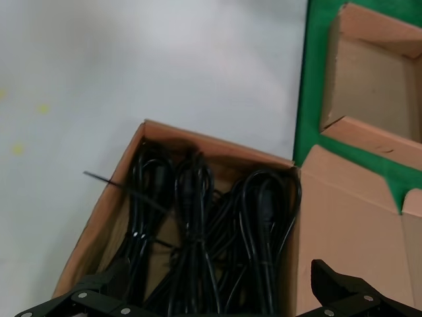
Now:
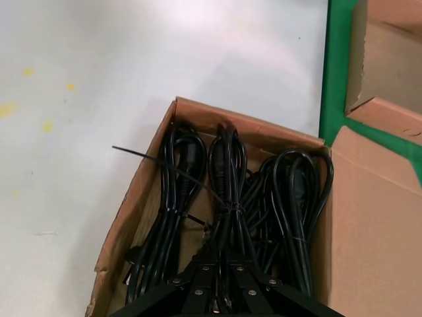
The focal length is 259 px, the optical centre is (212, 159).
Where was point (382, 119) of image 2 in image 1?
[355, 137]
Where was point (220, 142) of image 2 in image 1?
[189, 166]
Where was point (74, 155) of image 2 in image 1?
[44, 178]
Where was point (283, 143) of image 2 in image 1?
[254, 164]
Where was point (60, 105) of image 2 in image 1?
[31, 127]
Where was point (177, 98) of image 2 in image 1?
[146, 120]
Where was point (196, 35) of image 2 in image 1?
[172, 54]
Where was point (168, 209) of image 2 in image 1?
[135, 234]
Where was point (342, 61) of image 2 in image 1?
[318, 78]
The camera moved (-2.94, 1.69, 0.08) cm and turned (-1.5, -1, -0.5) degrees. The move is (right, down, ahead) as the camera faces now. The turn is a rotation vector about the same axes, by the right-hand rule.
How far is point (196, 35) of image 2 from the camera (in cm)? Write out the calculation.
Match in image 1: (172, 54)
Lens distortion: small
Without the rotation = (172, 54) rotated by (1.5, 1, 0.5) degrees = (177, 46)
Disparity in x = 177 − 196 = -19 px
Pixels from centre = 177 − 212 = -35 px
Depth = (focal length × move right − pixels from centre × move ahead) / disparity = (259 × (-2.94) − (-35) × 0.08) / (-19) = (-761.46 − (-2.8)) / (-19) = -758.66 / (-19) = 39.9 cm
